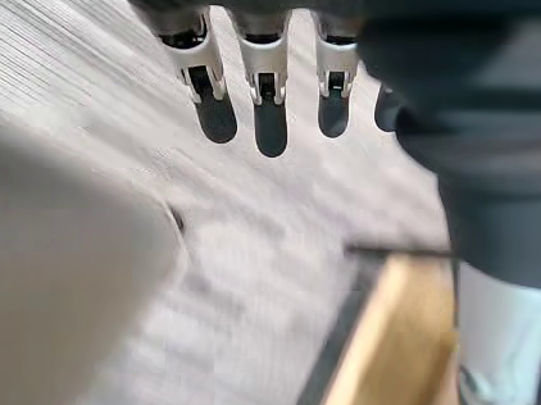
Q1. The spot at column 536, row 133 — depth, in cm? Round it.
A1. That's 4 centimetres.

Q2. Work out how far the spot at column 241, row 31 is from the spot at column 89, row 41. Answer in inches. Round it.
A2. Just about 18 inches.

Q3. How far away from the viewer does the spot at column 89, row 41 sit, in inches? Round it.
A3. It's roughly 20 inches from the lens.

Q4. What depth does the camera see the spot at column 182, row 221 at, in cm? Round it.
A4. 53 centimetres from the camera.

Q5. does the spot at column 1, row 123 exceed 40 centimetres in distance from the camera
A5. yes

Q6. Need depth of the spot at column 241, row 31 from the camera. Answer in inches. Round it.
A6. The camera is 5 inches from the spot at column 241, row 31.

